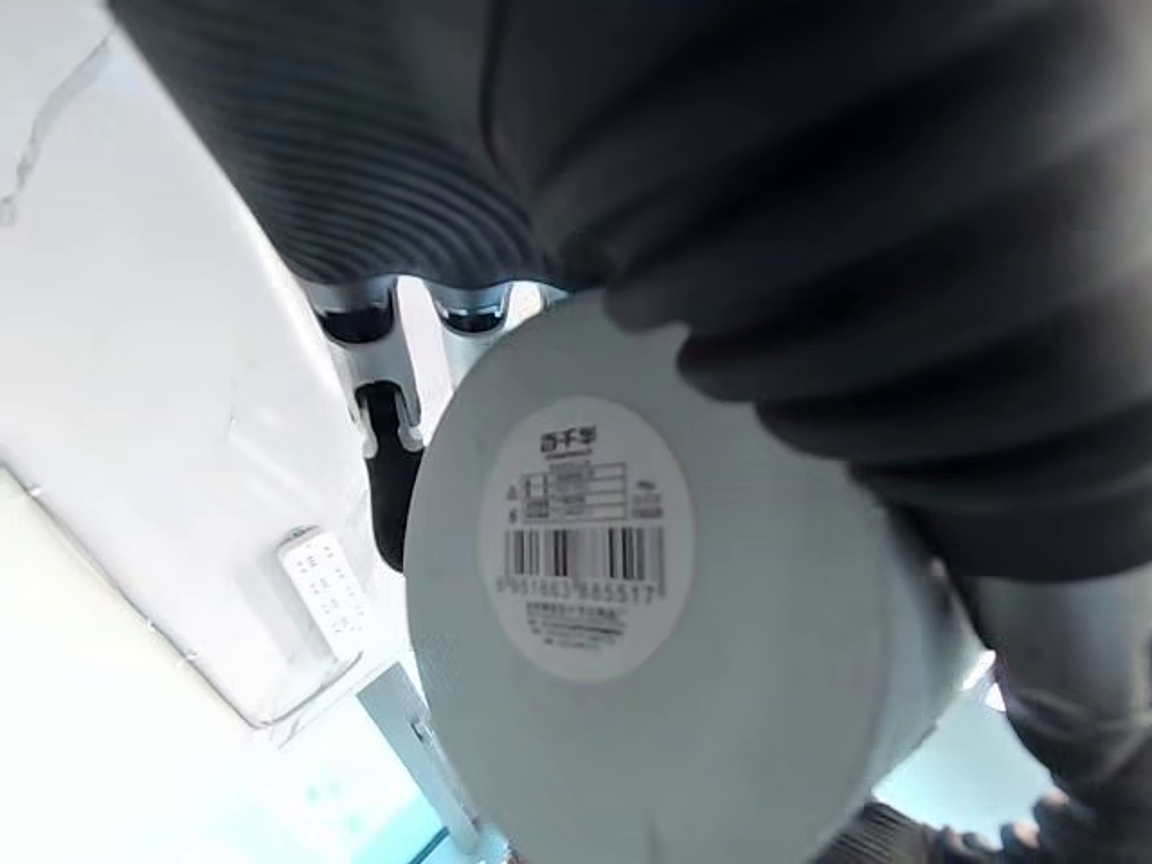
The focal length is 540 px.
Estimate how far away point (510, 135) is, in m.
0.061
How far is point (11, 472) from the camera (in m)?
0.491
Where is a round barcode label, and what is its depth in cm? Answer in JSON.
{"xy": [585, 513], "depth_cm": 9.2}
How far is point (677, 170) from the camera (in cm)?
5.5
